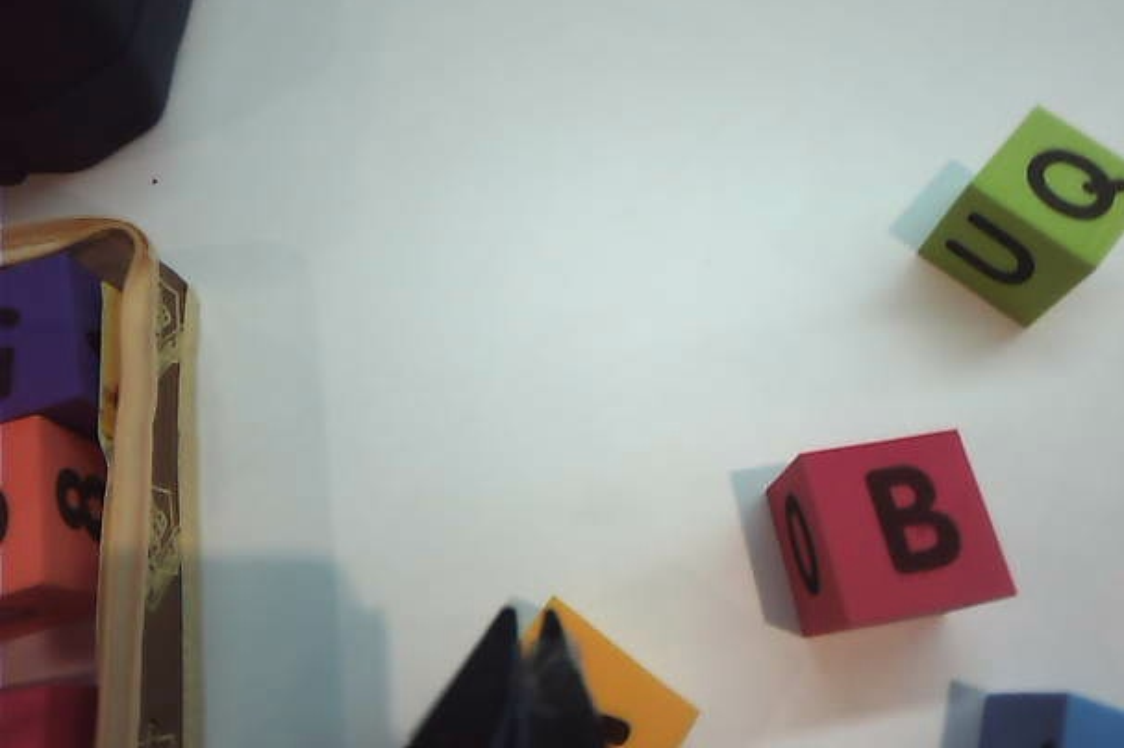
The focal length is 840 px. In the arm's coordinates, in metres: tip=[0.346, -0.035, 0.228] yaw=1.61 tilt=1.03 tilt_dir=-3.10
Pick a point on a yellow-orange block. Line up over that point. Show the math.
Yellow-orange block: pixel (649, 715)
Spot straight below the gripper: (572, 740)
Gap right in the picture ≈ 0.021 m
Gap up in the picture ≈ 0.004 m
Picture right, in the arm's axes = (cos(yaw), sin(yaw)) = (cos(1.61), sin(1.61)) = (-0.039, 0.999)
Picture up, in the arm's axes = (-sin(yaw), cos(yaw)) = (-0.999, -0.039)
Move = gap right × picture right + gap up × picture up = 0.021 × (-0.039, 0.999) + 0.004 × (-0.999, -0.039) = (-0.005, 0.021) m
Goal = tip + move = (0.346, -0.035) + (-0.005, 0.021) = (0.341, -0.014) m
Distance to move = √((-0.005)² + 0.021²) = 0.022 m
Lined up before moving (within 0.02 m)? 0.022 ≥ 0.02, so no
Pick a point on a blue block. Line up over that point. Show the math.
Blue block: pixel (1019, 719)
Spot straight below the gripper: (572, 740)
Gap right in the picture ≈ 0.130 m
Gap up in the picture ≈ 0.008 m
Picture right, in the arm's axes = (cos(yaw), sin(yaw)) = (cos(1.61), sin(1.61)) = (-0.039, 0.999)
Picture up, in the arm's axes = (-sin(yaw), cos(yaw)) = (-0.999, -0.039)
Move = gap right × picture right + gap up × picture up = 0.130 × (-0.039, 0.999) + 0.008 × (-0.999, -0.039) = (-0.013, 0.130) m
Goal = tip + move = (0.346, -0.035) + (-0.013, 0.130) = (0.333, 0.095) m
Distance to move = √((-0.013)² + 0.130²) = 0.131 m
Lined up before moving (within 0.02 m)? 0.131 ≥ 0.02, so no
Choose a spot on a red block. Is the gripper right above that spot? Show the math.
Red block: pixel (50, 715)
Spot straight below the gripper: (572, 740)
Gap right in the picture ≈ -0.132 m
Gap up in the picture ≈ 0.000 m
Picture right, in the arm's axes = (cos(yaw), sin(yaw)) = (cos(1.61), sin(1.61)) = (-0.039, 0.999)
Picture up, in the arm's axes = (-sin(yaw), cos(yaw)) = (-0.999, -0.039)
Move = gap right × picture right + gap up × picture up = -0.132 × (-0.039, 0.999) + 0.000 × (-0.999, -0.039) = (0.005, -0.132) m
Goal = tip + move = (0.346, -0.035) + (0.005, -0.132) = (0.351, -0.167) m
Distance to move = √(0.005² + (-0.132)²) = 0.132 m
Lined up (within 0.02 m)? 0.132 ≥ 0.02, so no
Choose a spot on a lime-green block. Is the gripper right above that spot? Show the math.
Lime-green block: pixel (982, 247)
Spot straight below the gripper: (572, 740)
Gap right in the picture ≈ 0.148 m
Gap up in the picture ≈ 0.166 m
Picture right, in the arm's axes = (cos(yaw), sin(yaw)) = (cos(1.61), sin(1.61)) = (-0.039, 0.999)
Picture up, in the arm's axes = (-sin(yaw), cos(yaw)) = (-0.999, -0.039)
Move = gap right × picture right + gap up × picture up = 0.148 × (-0.039, 0.999) + 0.166 × (-0.999, -0.039) = (-0.172, 0.141) m
Goal = tip + move = (0.346, -0.035) + (-0.172, 0.141) = (0.174, 0.106) m
Distance to move = √((-0.172)² + 0.141²) = 0.222 m
Lined up (within 0.02 m)? 0.222 ≥ 0.02, so no
